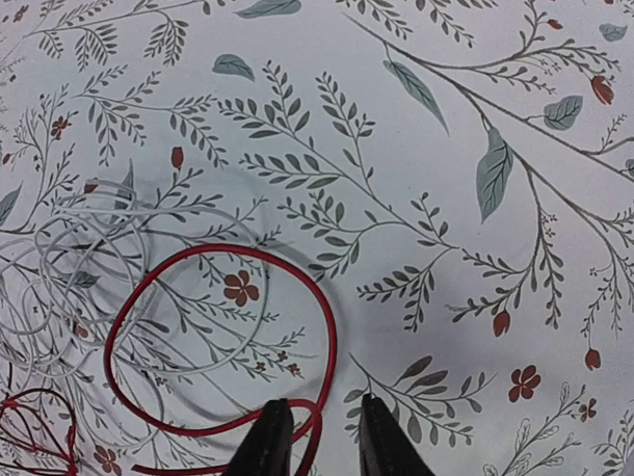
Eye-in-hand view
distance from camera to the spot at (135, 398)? Around 5.5in.
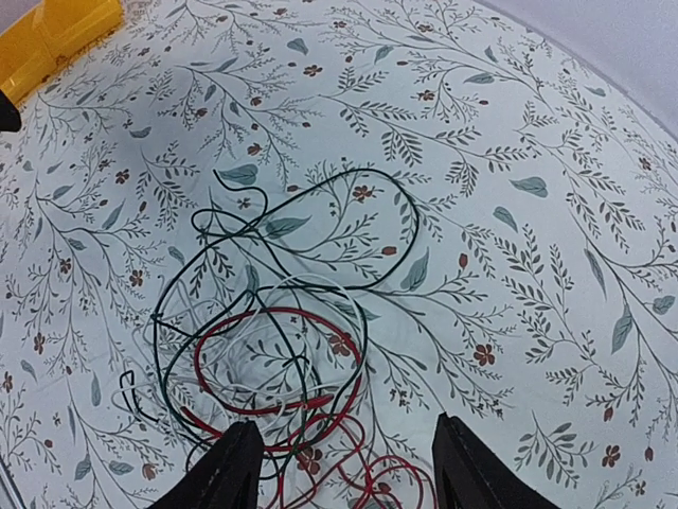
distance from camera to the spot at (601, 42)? Around 11.1in.
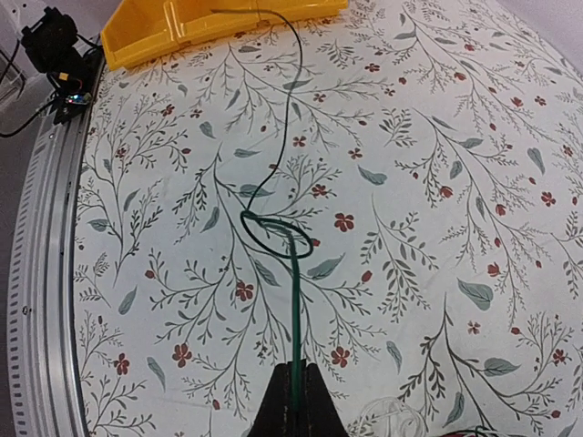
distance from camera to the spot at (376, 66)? Around 12.7in.
